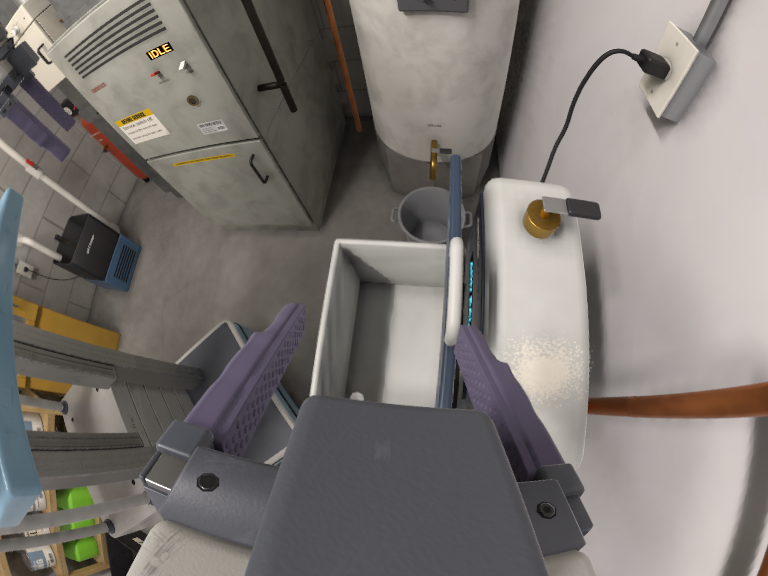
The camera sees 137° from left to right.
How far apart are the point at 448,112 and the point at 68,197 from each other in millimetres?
1961

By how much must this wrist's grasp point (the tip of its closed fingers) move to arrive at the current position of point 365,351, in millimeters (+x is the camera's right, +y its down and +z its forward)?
(-41, 123, 555)

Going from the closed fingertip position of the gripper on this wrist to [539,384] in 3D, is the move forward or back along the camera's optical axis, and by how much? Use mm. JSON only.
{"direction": "forward", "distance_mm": 106}

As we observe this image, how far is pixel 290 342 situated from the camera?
136 mm

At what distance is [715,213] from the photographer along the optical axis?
8.16 inches

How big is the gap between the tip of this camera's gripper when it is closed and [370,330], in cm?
57.5

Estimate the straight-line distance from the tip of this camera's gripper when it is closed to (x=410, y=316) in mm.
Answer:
574

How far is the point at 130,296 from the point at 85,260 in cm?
38.5

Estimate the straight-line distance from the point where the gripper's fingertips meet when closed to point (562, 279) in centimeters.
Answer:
23.5

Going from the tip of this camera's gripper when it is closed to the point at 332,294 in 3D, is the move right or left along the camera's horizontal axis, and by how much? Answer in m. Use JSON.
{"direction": "left", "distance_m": 0.090}

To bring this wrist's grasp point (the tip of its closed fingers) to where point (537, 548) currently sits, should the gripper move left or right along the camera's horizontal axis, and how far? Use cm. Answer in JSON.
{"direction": "right", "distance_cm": 1.8}

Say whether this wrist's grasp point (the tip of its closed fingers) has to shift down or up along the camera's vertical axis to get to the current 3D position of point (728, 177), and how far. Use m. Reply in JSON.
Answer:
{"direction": "up", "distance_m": 0.136}

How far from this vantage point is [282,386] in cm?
117.7

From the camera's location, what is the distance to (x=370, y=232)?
142.1 centimetres

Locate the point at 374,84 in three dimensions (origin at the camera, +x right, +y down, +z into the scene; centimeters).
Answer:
(-3.1, -67.2, 91.4)

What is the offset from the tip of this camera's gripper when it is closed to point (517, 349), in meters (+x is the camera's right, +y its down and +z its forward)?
(0.130, 0.037, 0.120)

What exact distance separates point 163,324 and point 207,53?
4.478ft

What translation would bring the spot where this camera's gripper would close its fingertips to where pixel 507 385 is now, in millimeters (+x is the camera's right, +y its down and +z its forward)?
(48, 15, -56)

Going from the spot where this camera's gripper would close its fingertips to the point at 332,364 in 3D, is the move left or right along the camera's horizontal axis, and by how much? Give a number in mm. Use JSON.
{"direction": "left", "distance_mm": 96}

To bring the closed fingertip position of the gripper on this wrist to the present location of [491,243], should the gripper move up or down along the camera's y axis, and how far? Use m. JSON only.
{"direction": "up", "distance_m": 0.070}
